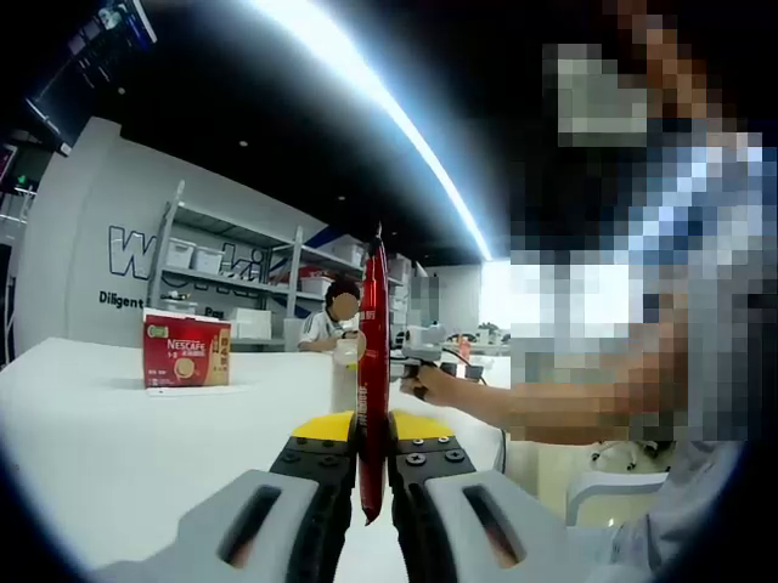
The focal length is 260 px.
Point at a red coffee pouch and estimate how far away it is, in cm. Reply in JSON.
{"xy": [373, 377], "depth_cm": 9.8}
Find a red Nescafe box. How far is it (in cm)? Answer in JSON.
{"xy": [186, 352], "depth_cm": 47.8}
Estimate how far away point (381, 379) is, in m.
0.099
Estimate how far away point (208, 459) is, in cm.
22.5
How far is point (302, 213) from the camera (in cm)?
365.4
